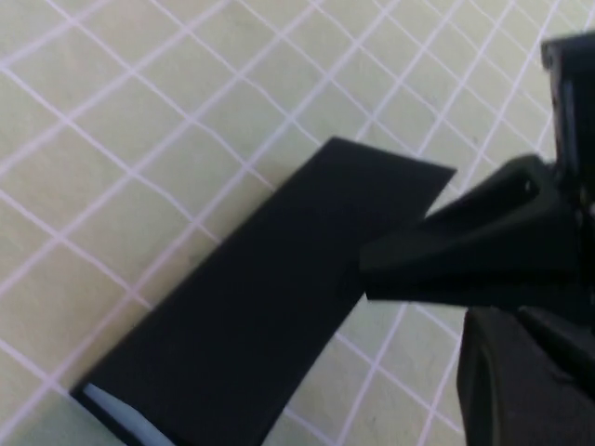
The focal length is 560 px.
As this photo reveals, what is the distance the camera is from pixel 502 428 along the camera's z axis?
0.071 meters

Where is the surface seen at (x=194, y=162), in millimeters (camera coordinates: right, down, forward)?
(-50, -35, 282)

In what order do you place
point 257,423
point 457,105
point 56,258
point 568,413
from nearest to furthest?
point 568,413 → point 257,423 → point 56,258 → point 457,105

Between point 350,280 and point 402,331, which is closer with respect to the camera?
point 350,280

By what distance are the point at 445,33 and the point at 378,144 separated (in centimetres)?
13.9

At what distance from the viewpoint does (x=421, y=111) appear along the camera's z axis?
1.250 feet

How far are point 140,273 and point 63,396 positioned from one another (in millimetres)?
58

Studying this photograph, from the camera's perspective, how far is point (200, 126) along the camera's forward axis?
292 millimetres

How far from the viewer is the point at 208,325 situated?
217 millimetres

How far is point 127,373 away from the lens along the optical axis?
7.95 inches

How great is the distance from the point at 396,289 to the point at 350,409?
0.316 feet

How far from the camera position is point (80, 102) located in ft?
0.877

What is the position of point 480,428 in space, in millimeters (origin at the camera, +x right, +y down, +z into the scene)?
(32, 35, 99)

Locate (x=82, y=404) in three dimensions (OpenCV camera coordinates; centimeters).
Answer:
(-8.0, 6.6, 21.5)

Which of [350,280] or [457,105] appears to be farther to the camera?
[457,105]

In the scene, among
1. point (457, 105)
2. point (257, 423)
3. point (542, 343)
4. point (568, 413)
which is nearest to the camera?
point (568, 413)

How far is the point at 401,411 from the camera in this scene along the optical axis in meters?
0.274

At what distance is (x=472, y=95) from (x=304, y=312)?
26.1 centimetres

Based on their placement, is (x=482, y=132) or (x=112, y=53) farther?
(x=482, y=132)

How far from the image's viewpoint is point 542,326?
0.101 metres

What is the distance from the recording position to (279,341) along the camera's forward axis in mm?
220

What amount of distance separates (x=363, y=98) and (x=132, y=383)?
235 mm

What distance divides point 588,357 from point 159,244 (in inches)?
7.82
